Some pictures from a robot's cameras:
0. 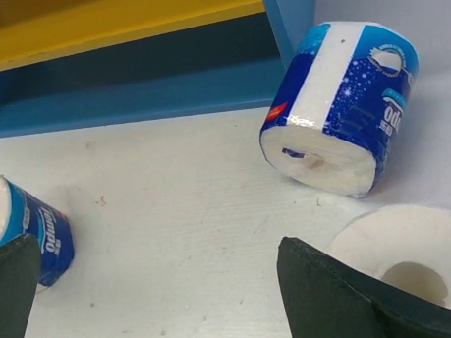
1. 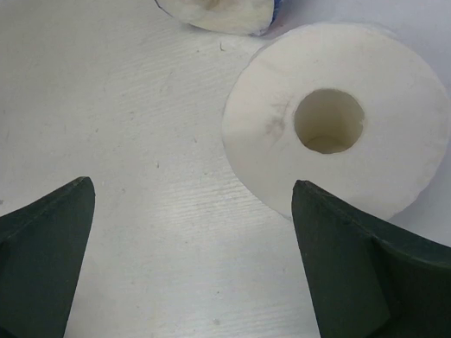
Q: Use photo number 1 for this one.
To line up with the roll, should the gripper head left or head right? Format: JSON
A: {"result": "right"}
